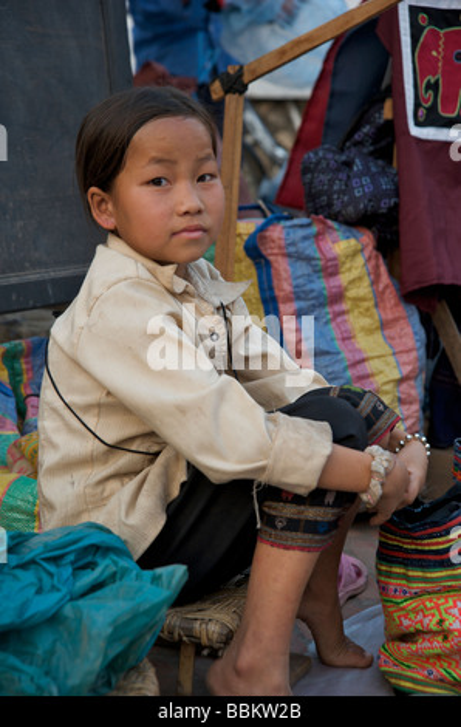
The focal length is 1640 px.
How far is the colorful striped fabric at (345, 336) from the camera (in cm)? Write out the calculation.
Opposite edges: (279, 214), (411, 432)
Real size ≈ 36.9 cm
Size in the image = √((411 − 279)² + (432 − 214)²) = 255 px
Depth = focal length × real size ÷ size in the image = 1640 × 36.9 ÷ 255 = 237.3 cm
